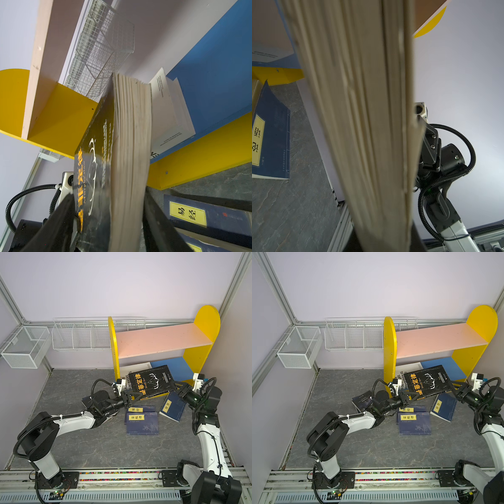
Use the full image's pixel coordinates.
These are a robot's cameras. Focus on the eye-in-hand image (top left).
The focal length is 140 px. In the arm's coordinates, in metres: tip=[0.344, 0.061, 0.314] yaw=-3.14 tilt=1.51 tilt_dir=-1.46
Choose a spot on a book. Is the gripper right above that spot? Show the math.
Book: at (131, 151)
Where the gripper would land: (251, 245)
Gap right in the image: about 0.040 m (as if seen from straight overhead; perspective puts the point's pixel left of the landing spot)
Gap up in the image: about 0.005 m
Image right, in the arm's axes = (cos(yaw), sin(yaw)) = (cos(-3.14), sin(-3.14)) = (-1.000, -0.002)
Image up, in the arm's axes = (-sin(yaw), cos(yaw)) = (0.002, -1.000)
Move = gap right * image right + gap up * image up = 0.040 * (-1.000, -0.002) + 0.005 * (0.002, -1.000) = (-0.040, -0.005) m
Goal = tip + move = (0.344, 0.061) + (-0.040, -0.005) = (0.304, 0.056) m
Length of the move = sqrt((-0.040)^2 + (-0.005)^2) = 0.040 m
Lined up (within 0.02 m)? 0.040 >= 0.02, so no
